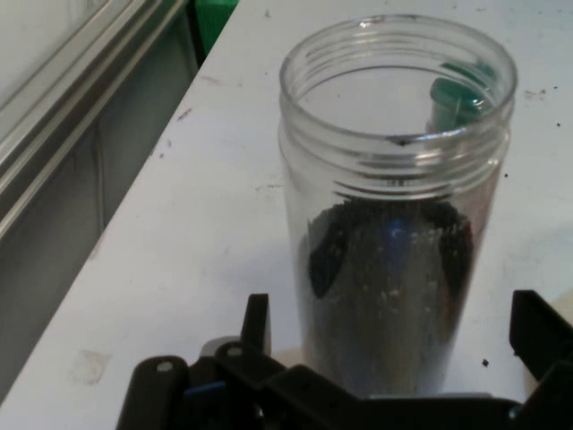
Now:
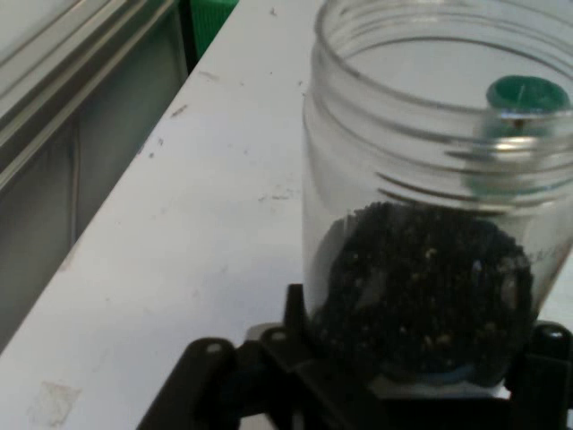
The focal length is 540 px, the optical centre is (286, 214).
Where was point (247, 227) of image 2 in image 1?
[245, 214]
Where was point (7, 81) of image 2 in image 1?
[33, 95]
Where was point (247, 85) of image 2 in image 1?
[245, 86]
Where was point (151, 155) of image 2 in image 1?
[162, 156]
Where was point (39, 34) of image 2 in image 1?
[58, 49]
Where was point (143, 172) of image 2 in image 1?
[155, 171]
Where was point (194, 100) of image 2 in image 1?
[198, 103]
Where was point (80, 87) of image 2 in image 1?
[98, 95]
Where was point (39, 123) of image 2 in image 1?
[64, 131]
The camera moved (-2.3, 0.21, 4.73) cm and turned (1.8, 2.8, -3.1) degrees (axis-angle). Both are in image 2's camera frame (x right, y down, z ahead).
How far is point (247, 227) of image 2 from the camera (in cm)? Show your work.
Same point in image 1: (245, 214)
Lens distortion: small
Corrected for the turn = (245, 214) rotated by (-1.8, -2.8, 3.1) degrees = (218, 228)
Disparity in x = 218 - 247 = -29 px
Pixels from centre = 218 - 286 = -68 px
Depth = (focal length · move right - pixels from centre · move ahead) / disparity = (540 · (-2.3) - (-68) · 4.73) / (-29) = (-1242 - (-321.64)) / (-29) = -920.36 / (-29) = 31.7 cm
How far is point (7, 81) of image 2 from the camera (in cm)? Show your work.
Same point in image 1: (33, 95)
Lens distortion: small
Corrected for the turn = (33, 95) rotated by (-1.8, -2.8, 3.1) degrees = (8, 96)
Disparity in y = 96 - 81 = 15 px
Pixels from centre = 96 - 214 = -118 px
Depth = (focal length · move down - pixels from centre · move ahead) / disparity = (540 · 0.21 - (-118) · 4.73) / 15 = (113.4 - (-558.14)) / 15 = 671.54 / 15 = 44.8 cm
